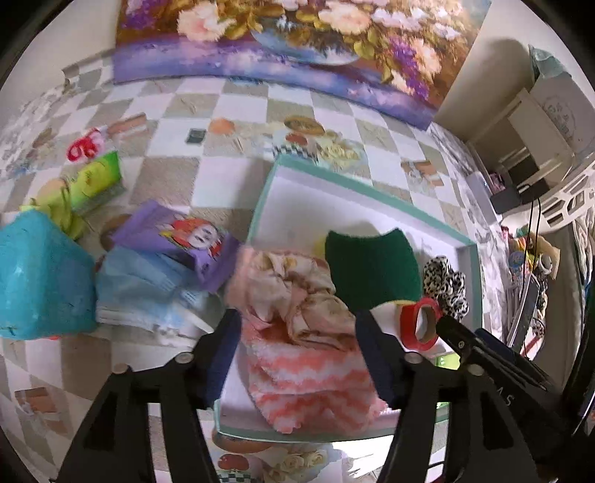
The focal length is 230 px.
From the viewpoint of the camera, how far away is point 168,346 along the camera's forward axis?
5.80 inches

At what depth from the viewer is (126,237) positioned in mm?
134

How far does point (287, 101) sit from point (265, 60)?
8.3cm

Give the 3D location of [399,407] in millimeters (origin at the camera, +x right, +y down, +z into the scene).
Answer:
(36, 53, 61)

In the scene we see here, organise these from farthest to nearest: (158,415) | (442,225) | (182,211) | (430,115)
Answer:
(430,115) > (442,225) > (182,211) > (158,415)

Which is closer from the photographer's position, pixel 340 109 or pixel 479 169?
pixel 340 109

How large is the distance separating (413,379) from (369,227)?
0.614ft

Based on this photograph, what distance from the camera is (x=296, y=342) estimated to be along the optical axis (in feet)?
0.437

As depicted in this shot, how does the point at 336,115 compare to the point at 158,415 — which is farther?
the point at 336,115

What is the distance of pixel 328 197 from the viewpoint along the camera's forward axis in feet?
0.745

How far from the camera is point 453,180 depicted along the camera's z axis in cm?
33.6

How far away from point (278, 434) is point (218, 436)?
5.2cm

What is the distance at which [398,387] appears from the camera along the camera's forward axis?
0.063 m

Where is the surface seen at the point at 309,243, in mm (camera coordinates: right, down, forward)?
(12, -11, 205)

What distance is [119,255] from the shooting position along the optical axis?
0.444 feet

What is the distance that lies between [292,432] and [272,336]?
8.4 cm

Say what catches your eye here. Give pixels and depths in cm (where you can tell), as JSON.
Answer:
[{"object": "teal-rimmed white tray", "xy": [260, 207], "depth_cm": 17.7}, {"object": "green tissue pack", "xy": [97, 178]}, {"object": "red clip", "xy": [84, 147]}, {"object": "purple pouch", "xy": [178, 237], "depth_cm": 13.8}, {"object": "pink-and-white zigzag sock", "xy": [308, 378], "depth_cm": 12.4}, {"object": "teal box", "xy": [37, 275]}]

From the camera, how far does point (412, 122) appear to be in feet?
1.136
